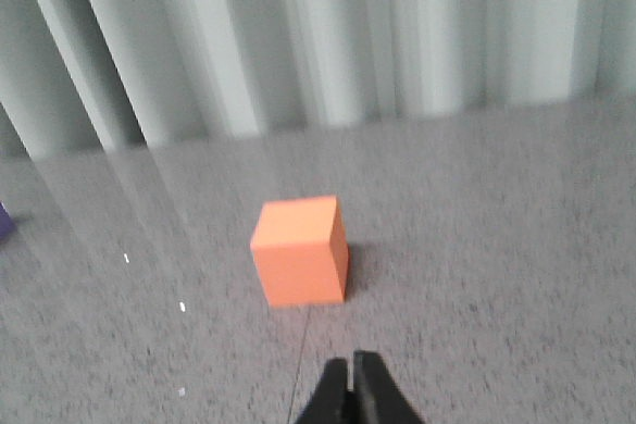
Forward gap along the gripper's axis between gripper tips and the orange cube at pixel (x=298, y=241)?
a) 26.6 centimeters
b) 55.9 centimeters

a)

Tell me whether the orange cube at pixel (x=298, y=241) sits left of the fingers.
a) No
b) Yes

b)

